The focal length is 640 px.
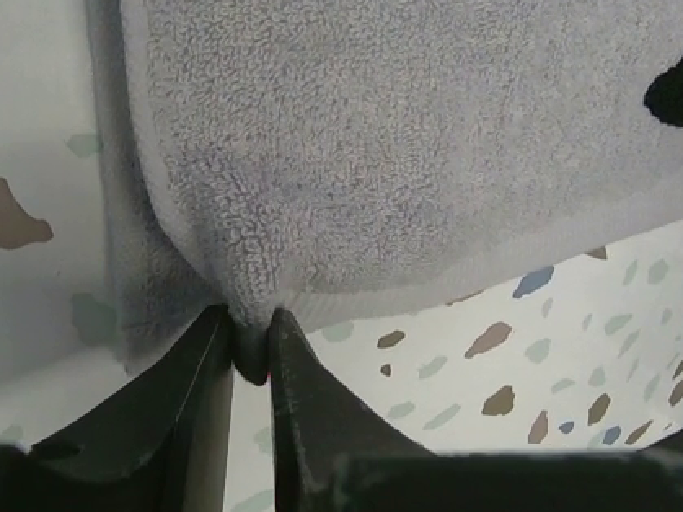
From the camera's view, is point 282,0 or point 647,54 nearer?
point 282,0

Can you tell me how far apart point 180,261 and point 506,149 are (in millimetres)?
96

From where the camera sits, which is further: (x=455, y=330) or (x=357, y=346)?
(x=455, y=330)

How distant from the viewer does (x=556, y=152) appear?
191mm

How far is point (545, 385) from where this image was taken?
27.2 centimetres

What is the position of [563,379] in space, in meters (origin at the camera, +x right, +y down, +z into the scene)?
(0.092, 0.051, 0.277)

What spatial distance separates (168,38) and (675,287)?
256 mm

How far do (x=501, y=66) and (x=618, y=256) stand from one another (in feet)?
0.39

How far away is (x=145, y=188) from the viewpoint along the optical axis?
0.436ft

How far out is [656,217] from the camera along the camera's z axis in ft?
0.81

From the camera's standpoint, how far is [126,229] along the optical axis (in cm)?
13.5

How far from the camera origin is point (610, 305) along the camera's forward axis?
270mm

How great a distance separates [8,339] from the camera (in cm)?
13.4

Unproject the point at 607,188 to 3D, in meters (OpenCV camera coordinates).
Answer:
(0.087, -0.023, 0.215)

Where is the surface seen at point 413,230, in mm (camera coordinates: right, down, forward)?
(19, -7, 175)

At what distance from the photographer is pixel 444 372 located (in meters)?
0.23

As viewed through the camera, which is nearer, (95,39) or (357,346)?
(95,39)

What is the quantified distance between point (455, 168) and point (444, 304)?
52 millimetres

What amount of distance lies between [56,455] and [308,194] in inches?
3.77

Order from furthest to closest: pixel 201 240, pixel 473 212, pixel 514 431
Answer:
1. pixel 514 431
2. pixel 473 212
3. pixel 201 240

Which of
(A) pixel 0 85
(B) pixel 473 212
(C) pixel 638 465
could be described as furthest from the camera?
(B) pixel 473 212

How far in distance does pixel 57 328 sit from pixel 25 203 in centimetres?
3.2

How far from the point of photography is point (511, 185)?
0.619 feet
